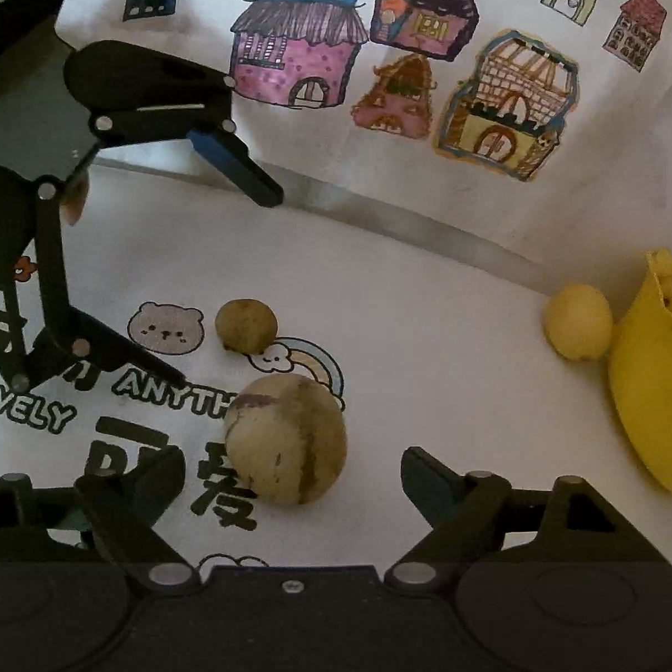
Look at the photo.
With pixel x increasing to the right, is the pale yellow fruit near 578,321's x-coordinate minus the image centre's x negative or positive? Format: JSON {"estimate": "positive"}
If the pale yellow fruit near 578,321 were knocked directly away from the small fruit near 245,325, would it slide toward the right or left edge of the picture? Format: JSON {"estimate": "right"}
